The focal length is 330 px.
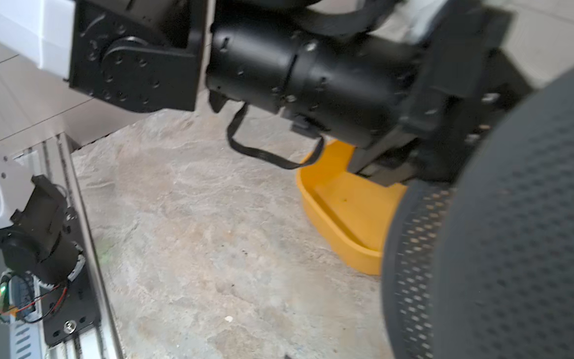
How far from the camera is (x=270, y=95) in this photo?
0.654ft

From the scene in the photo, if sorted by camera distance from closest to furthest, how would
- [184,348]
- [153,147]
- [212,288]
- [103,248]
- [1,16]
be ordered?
1. [1,16]
2. [184,348]
3. [212,288]
4. [103,248]
5. [153,147]

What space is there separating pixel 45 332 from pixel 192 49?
0.387 metres

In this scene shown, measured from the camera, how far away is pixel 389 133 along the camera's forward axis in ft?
0.591

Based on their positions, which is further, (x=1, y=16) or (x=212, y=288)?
(x=212, y=288)

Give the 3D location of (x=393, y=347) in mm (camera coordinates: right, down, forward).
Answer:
(54, 85, 197)

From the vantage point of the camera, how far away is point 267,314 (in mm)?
391

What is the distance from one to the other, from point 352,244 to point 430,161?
0.198 m

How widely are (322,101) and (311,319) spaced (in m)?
0.272

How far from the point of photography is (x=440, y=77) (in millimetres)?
170

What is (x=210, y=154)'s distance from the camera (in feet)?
1.814

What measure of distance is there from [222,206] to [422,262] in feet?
1.073

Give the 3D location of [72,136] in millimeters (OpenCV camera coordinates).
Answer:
(-446, -85, 606)

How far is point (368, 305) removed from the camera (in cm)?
40.4

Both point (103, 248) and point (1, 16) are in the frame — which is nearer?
point (1, 16)

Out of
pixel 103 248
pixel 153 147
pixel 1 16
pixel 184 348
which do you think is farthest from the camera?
pixel 153 147

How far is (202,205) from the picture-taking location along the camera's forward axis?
0.484 metres

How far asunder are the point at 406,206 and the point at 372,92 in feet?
0.205

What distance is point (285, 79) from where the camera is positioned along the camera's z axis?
192mm

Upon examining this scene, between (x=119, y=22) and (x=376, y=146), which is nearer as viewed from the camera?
(x=119, y=22)

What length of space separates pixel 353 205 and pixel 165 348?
295 mm

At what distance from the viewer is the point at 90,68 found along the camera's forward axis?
0.535ft

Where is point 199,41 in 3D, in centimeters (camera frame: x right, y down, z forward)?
(-4.7, -6.8, 17.1)
